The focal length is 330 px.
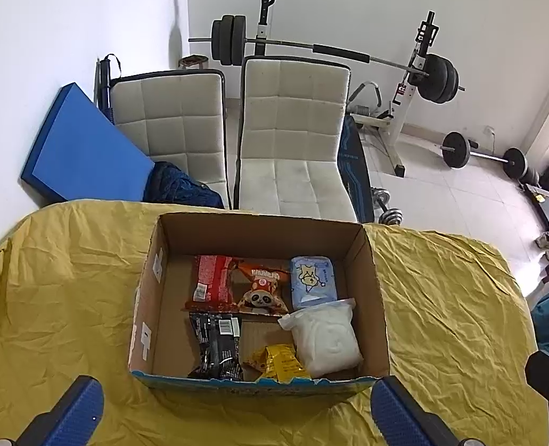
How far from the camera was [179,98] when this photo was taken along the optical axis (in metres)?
0.935

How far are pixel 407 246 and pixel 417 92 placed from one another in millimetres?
1959

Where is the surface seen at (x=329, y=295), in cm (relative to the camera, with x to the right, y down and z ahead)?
(8.8, 11.2, 50.4)

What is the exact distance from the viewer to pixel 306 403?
0.420 metres

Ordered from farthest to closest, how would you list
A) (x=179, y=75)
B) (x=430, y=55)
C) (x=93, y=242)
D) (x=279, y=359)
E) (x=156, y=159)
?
(x=430, y=55) > (x=156, y=159) > (x=179, y=75) > (x=93, y=242) > (x=279, y=359)

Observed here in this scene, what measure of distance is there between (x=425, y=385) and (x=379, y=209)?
1.377 meters

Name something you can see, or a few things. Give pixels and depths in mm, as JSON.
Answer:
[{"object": "small yellow packet", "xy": [278, 362], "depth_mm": 412}, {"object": "red packet", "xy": [208, 280], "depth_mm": 493}, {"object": "light blue pack", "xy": [312, 281], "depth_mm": 516}, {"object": "white bag", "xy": [326, 338], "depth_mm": 431}, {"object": "orange panda packet", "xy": [259, 289], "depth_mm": 481}, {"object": "black packet", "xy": [214, 345], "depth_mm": 436}]

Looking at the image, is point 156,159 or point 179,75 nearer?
point 179,75

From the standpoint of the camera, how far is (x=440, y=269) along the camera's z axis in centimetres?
62.6

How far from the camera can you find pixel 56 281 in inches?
18.72

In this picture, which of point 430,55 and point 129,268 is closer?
point 129,268

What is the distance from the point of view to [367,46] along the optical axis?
1904 mm

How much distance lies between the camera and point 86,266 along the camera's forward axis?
0.515 m

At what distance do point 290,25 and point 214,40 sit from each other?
1.888 feet

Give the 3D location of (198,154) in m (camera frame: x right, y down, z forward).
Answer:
(-0.248, -0.236, 1.070)

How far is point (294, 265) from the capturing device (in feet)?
1.738

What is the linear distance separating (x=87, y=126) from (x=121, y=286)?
0.467m

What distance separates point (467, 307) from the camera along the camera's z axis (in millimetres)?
572
